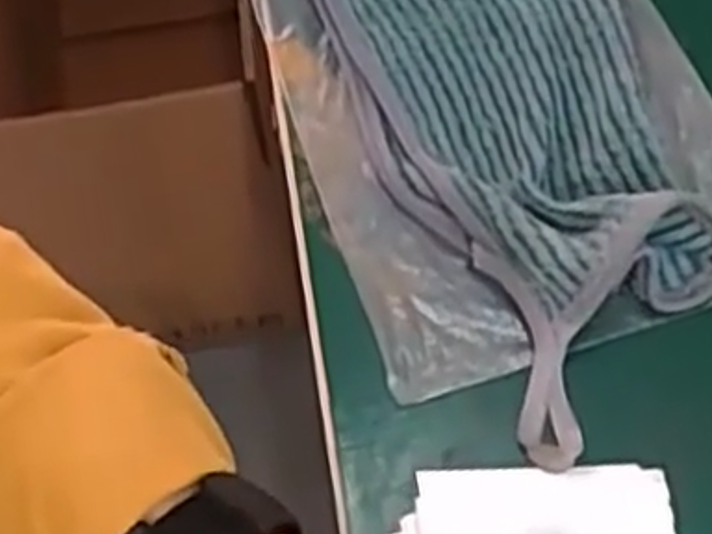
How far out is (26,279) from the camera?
354 mm

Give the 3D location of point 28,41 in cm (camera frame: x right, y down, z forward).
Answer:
(-37.8, -26.1, 143.2)

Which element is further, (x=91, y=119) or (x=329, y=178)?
(x=91, y=119)

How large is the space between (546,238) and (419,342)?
0.056 meters

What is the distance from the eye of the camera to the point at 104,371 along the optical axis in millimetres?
343

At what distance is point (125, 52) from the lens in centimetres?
143.9

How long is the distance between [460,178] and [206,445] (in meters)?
0.137

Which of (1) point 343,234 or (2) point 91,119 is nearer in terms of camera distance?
(1) point 343,234

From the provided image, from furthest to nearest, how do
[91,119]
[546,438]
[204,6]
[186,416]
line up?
1. [204,6]
2. [91,119]
3. [546,438]
4. [186,416]

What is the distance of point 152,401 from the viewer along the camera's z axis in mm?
347

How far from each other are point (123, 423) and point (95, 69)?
116.3 centimetres

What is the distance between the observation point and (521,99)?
453 mm

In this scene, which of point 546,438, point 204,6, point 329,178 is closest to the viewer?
point 546,438

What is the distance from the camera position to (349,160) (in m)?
0.446

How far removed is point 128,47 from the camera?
1437 mm

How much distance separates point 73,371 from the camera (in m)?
0.337

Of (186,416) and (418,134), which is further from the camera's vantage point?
(418,134)

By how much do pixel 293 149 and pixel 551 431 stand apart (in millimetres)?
139

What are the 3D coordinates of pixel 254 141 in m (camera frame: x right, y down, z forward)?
(-0.078, -0.096, 0.951)

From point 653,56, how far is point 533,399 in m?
0.152

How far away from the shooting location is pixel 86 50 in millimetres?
1436

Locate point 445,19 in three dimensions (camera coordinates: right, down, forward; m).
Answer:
(0.035, -0.096, 0.474)

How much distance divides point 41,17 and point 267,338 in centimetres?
48.7
